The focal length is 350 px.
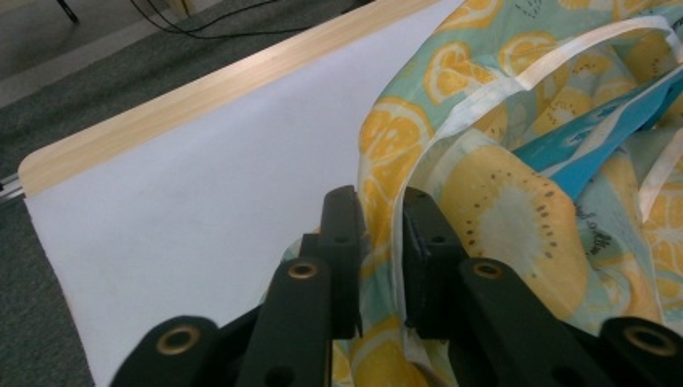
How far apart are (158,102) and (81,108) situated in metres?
1.030

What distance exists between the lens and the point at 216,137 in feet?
1.272

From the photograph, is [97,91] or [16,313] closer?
[16,313]

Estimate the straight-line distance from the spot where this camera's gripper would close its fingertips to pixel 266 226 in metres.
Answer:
0.248

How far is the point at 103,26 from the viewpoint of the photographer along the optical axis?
136.7 cm

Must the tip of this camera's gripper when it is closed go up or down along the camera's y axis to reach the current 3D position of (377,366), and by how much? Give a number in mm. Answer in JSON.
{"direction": "down", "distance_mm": 38}

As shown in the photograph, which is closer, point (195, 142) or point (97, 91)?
point (195, 142)

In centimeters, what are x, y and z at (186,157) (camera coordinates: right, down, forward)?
(-16.8, -3.9, 37.5)

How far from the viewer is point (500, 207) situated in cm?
9.2

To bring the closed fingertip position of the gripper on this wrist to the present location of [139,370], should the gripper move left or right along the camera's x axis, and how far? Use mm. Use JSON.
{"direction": "left", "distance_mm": 38}

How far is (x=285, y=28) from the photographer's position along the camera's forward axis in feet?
4.672

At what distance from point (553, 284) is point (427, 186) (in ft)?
0.134

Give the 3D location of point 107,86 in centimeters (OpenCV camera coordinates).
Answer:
(-83.9, -38.4, 124.0)

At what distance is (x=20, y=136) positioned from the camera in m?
1.135

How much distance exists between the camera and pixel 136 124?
0.410m

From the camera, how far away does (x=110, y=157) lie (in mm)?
388

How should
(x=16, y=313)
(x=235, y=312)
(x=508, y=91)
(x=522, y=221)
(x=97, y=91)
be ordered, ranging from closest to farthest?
1. (x=522, y=221)
2. (x=508, y=91)
3. (x=235, y=312)
4. (x=16, y=313)
5. (x=97, y=91)

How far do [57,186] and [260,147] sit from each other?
0.684 ft

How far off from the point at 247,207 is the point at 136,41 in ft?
4.441

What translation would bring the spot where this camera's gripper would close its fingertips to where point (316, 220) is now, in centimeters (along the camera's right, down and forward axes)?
(-3.5, 1.9, 23.7)

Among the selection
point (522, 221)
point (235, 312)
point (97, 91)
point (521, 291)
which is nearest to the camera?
point (521, 291)

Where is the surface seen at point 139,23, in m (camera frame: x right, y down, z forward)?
(-0.809, -0.680, 1.385)

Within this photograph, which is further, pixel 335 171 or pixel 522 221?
pixel 335 171

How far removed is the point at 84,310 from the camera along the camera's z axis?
0.304 meters

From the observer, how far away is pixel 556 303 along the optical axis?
0.078 meters

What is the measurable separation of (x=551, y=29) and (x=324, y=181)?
0.266 metres

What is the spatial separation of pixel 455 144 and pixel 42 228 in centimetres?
40.1
